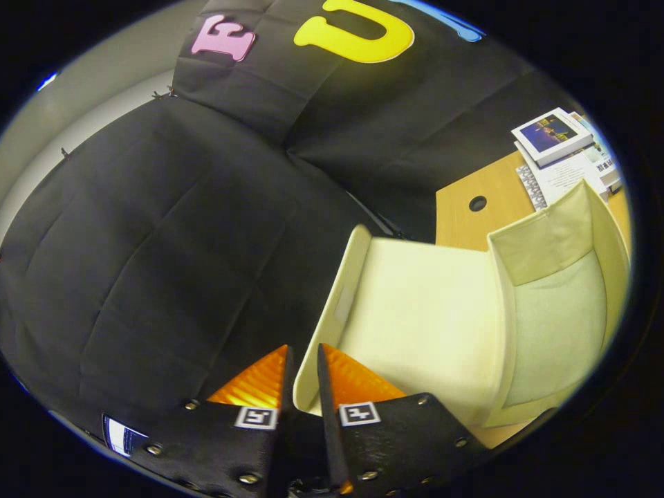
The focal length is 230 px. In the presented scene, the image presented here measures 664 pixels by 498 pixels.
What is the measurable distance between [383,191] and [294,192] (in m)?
0.343

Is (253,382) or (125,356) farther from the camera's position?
(125,356)

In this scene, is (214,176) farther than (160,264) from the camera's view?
Yes

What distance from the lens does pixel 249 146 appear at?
2.226 ft

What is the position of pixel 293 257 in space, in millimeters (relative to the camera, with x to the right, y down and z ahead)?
(-117, 30, 685)

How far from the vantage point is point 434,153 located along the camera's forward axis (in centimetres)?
61.6

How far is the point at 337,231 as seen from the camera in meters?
0.799

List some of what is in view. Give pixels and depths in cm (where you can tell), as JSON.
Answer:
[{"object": "cream storage box", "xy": [559, 325]}, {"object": "wooden table", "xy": [469, 214], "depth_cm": 54.6}]

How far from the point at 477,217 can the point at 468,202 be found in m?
0.081

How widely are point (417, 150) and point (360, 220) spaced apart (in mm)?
375

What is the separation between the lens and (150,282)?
1.325ft

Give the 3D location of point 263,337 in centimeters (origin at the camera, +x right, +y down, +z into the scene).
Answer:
(-17.9, 27.3, 54.4)

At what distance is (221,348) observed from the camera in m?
0.458

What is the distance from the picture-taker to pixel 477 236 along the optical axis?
0.491 meters

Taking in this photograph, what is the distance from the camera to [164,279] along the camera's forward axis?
0.428 meters

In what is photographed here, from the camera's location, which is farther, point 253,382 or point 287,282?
point 287,282

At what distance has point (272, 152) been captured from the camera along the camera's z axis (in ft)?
2.386

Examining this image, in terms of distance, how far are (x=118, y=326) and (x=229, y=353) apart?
29.5 centimetres
